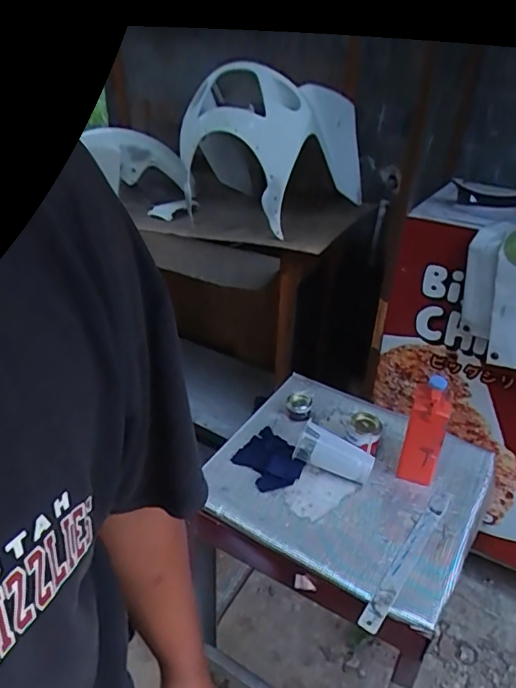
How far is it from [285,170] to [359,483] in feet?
2.493

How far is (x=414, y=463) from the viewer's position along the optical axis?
104.6 centimetres

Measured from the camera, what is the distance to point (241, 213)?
158.7 centimetres

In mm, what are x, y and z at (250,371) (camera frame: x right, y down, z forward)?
(-29, 108, 2094)

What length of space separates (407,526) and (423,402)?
0.230 meters

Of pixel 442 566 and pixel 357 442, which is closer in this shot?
pixel 442 566

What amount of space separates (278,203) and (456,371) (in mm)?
605

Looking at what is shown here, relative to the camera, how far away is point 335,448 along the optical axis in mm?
1052

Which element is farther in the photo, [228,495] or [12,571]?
[228,495]

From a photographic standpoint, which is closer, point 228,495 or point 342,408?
point 228,495

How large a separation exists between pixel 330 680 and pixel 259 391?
0.961m

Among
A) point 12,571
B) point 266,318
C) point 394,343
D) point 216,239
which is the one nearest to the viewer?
point 12,571

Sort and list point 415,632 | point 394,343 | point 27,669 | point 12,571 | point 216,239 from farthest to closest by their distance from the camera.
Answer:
point 216,239, point 394,343, point 415,632, point 27,669, point 12,571

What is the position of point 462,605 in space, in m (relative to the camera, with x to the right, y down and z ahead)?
(0.596, 0.761, 1.531)

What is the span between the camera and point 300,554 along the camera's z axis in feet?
3.029

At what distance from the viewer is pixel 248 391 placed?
6.773 feet

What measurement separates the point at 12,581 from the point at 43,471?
4.8cm

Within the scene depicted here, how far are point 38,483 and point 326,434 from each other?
0.859m

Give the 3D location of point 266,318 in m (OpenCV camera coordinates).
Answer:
(0.029, -0.084, 1.772)

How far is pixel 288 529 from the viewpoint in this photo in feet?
3.159

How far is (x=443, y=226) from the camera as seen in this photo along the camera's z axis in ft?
3.819

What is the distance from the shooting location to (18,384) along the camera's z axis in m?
0.228

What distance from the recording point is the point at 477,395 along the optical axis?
131.1 cm
